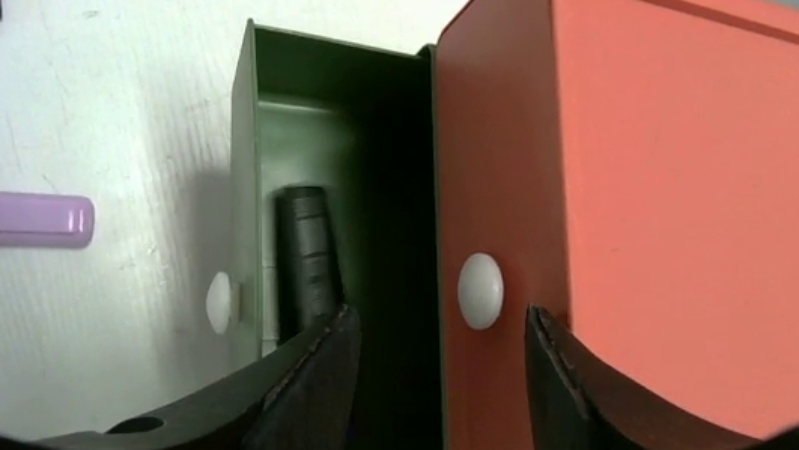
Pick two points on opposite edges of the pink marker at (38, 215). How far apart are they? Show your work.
Actual size ≈ 2.3 cm
Endpoints: (38, 245), (39, 194)
Apparent size = sqrt((39 - 38)^2 + (245 - 194)^2) = 51 px
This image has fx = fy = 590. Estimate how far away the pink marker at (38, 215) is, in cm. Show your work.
Distance = focal length * actual size / apparent size = 590 * 2.3 / 51 = 26.6 cm
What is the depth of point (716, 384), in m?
0.163
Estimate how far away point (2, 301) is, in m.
0.266
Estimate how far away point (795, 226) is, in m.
0.186
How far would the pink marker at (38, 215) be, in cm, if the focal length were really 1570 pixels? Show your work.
Distance = focal length * actual size / apparent size = 1570 * 2.3 / 51 = 70.8 cm
